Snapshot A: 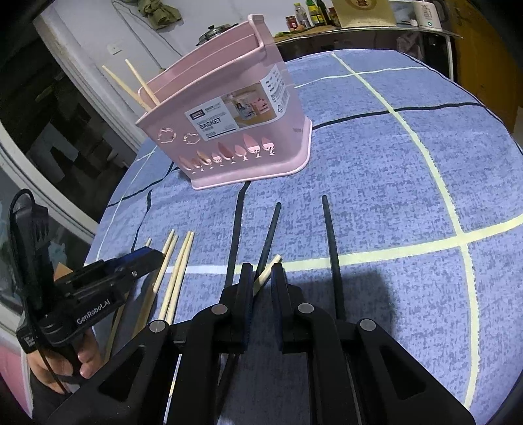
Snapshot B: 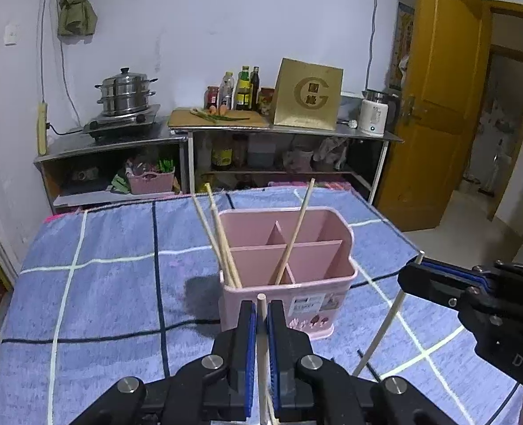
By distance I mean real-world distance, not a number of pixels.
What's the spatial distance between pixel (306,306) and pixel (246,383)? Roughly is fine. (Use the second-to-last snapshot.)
My estimate is 3 inches.
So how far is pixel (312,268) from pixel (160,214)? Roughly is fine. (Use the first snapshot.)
Just about 8 inches.
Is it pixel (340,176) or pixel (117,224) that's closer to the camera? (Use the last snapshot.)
That's pixel (117,224).
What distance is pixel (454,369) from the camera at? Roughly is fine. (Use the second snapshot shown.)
It's 10 inches away.
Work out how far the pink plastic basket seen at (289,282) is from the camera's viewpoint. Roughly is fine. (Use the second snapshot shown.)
About 11 inches.
